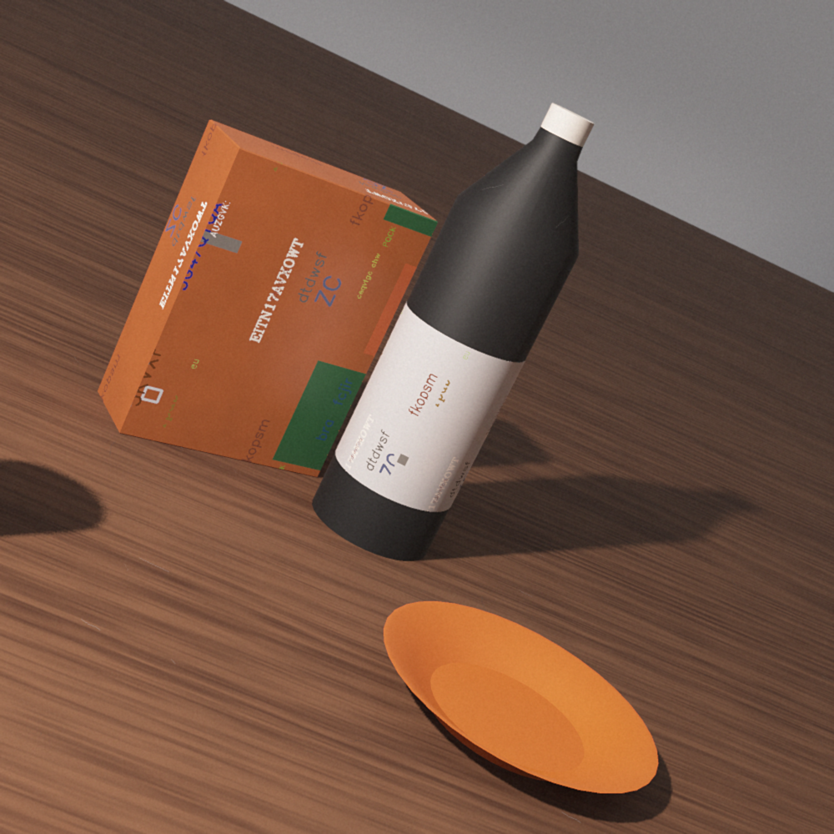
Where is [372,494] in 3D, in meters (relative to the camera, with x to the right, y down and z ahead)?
(-0.029, 0.051, 0.881)

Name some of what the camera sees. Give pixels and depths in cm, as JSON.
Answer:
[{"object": "plate", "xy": [519, 698], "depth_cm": 78.4}]

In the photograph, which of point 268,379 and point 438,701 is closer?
point 438,701

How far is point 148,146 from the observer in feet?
5.894

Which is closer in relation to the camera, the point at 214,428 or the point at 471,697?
the point at 471,697

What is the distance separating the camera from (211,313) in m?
0.871

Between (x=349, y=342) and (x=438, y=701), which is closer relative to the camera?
(x=438, y=701)

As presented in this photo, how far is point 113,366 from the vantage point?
0.918m

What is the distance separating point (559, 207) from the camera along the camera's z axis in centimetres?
83.7

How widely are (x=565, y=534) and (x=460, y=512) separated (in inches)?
4.40

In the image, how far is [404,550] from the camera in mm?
898

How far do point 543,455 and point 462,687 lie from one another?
546mm

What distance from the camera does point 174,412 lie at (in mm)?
894

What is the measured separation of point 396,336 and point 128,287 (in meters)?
0.398

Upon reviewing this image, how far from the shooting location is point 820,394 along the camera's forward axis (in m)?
2.503

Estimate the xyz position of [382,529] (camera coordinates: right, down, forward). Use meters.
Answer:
(-0.023, 0.074, 0.886)

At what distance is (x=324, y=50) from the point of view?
15.682ft

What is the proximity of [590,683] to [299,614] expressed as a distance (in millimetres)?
185
